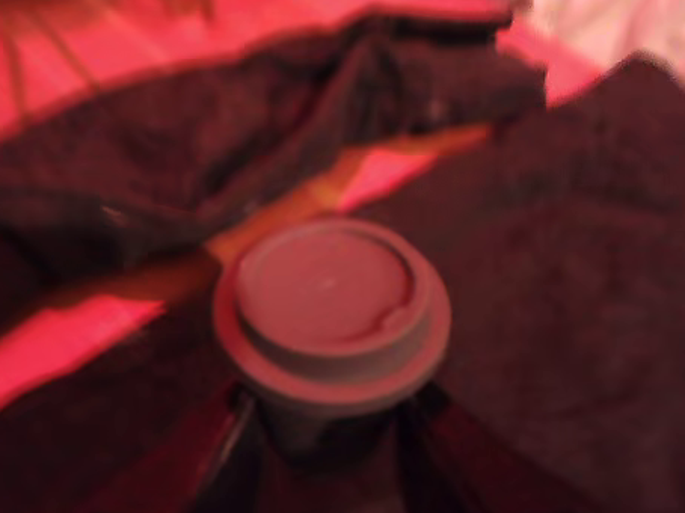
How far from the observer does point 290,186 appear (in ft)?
0.815

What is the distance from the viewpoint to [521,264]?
25.9 centimetres

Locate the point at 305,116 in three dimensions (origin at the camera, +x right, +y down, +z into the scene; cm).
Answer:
(-1.4, -5.4, 26.0)

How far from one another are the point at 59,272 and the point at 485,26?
0.225 metres

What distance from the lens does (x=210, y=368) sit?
0.705 feet

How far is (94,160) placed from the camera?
25.4 cm

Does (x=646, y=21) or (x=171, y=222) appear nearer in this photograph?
(x=171, y=222)

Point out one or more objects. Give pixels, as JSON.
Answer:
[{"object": "coffee capsule", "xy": [331, 302]}]

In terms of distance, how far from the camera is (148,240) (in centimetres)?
22.2

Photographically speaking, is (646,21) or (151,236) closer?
(151,236)

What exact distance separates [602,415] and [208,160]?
156 mm

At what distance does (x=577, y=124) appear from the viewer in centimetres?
29.6

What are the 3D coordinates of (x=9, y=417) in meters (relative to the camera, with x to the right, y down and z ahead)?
(-0.096, 0.047, 0.194)

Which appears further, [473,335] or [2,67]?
[2,67]

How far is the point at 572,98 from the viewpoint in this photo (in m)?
0.310

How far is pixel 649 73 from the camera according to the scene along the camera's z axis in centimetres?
32.8

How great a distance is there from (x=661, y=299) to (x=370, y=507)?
0.135 meters
